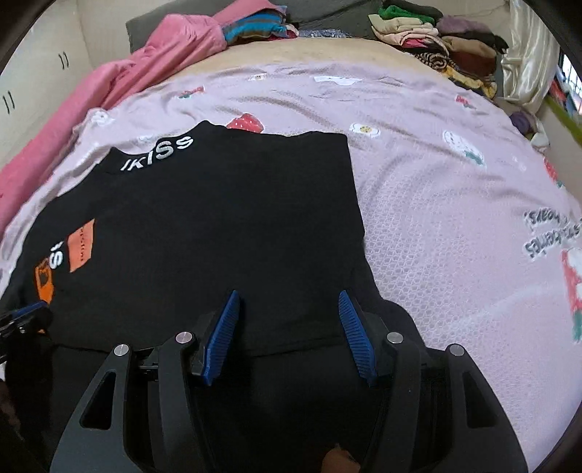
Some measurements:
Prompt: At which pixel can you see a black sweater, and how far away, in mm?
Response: (x=218, y=226), 141 millimeters

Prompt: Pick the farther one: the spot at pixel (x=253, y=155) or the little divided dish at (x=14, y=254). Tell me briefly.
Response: This photo doesn't show any little divided dish.

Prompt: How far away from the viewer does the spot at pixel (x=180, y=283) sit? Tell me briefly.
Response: About 120 millimeters.

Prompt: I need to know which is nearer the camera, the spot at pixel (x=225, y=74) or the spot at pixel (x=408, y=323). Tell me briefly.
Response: The spot at pixel (x=408, y=323) is nearer.

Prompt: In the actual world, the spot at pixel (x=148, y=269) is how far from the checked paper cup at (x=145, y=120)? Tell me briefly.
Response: I'd need a view that shows the checked paper cup, and this one doesn't.

